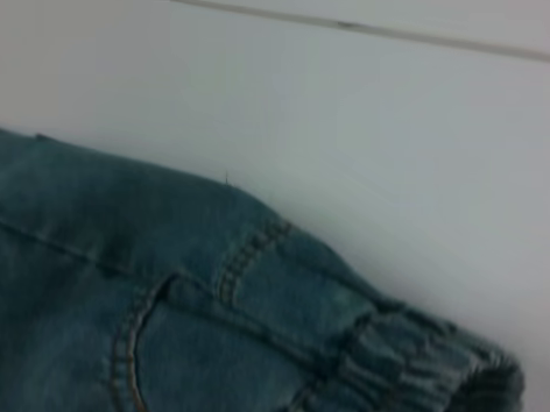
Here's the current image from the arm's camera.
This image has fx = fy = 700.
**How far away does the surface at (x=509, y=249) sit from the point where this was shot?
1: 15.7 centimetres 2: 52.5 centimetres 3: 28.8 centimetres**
3: 28.8 centimetres

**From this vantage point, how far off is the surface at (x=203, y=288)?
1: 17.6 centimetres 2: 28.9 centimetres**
2: 28.9 centimetres

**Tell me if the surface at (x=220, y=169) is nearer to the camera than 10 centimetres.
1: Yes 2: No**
2: No

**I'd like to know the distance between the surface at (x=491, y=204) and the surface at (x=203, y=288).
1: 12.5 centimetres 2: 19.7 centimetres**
1: 12.5 centimetres

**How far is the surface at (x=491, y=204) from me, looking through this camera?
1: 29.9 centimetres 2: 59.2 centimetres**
1: 29.9 centimetres

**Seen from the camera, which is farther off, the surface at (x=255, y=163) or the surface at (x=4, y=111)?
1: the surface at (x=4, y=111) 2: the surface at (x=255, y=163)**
1: the surface at (x=4, y=111)

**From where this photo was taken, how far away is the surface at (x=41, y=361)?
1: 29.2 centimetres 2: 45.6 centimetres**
1: 29.2 centimetres

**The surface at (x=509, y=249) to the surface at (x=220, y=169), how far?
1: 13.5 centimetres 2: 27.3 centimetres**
1: 13.5 centimetres

